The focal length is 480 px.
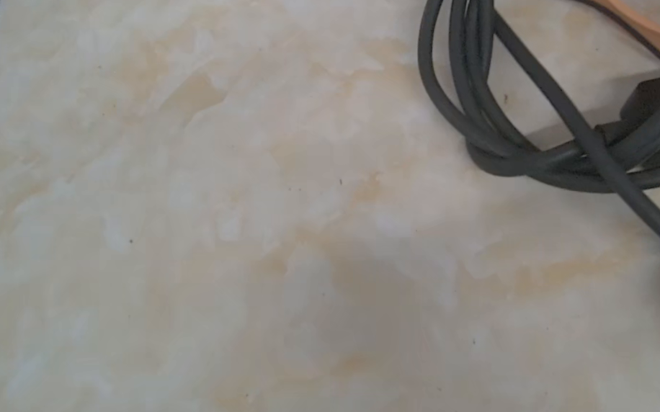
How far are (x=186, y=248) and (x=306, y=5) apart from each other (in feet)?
0.448

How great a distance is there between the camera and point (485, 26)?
20.0cm

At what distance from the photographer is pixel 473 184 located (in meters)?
0.206

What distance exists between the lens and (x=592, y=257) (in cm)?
18.0

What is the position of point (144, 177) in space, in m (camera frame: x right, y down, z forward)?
(-0.094, -0.015, 0.276)

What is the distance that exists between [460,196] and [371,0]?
0.116 meters

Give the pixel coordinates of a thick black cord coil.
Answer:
(577, 121)

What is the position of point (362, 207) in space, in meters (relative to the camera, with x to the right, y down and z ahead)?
(0.017, 0.000, 0.224)

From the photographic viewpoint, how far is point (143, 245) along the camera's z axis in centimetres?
26.3

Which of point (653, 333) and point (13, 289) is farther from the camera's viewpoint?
point (13, 289)

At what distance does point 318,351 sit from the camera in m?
0.213

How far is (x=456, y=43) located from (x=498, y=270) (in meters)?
0.094

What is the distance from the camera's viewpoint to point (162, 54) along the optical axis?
0.299 meters

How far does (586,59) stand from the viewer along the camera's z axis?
0.201 meters

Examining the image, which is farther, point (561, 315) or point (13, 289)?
point (13, 289)

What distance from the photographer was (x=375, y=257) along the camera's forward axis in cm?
21.5

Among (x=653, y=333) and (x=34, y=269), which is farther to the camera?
(x=34, y=269)

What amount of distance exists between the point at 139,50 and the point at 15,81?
0.287 ft
